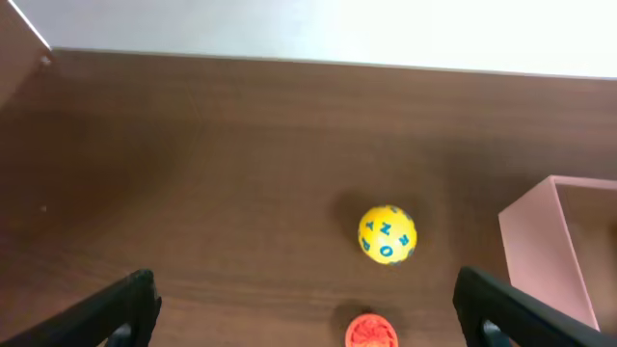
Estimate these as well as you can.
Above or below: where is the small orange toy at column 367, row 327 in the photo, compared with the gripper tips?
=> Below.
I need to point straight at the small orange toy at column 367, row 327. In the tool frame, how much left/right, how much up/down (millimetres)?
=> 60 millimetres to the right and 210 millimetres down.
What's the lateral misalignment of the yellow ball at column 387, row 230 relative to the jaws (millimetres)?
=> 82 millimetres to the right.
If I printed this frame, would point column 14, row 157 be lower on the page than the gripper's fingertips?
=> No.
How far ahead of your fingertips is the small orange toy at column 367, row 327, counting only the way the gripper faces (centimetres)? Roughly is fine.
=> 15 centimetres.
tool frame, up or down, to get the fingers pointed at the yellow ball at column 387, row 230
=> Down.
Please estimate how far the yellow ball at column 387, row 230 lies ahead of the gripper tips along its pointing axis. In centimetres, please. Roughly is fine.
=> 20 centimetres.
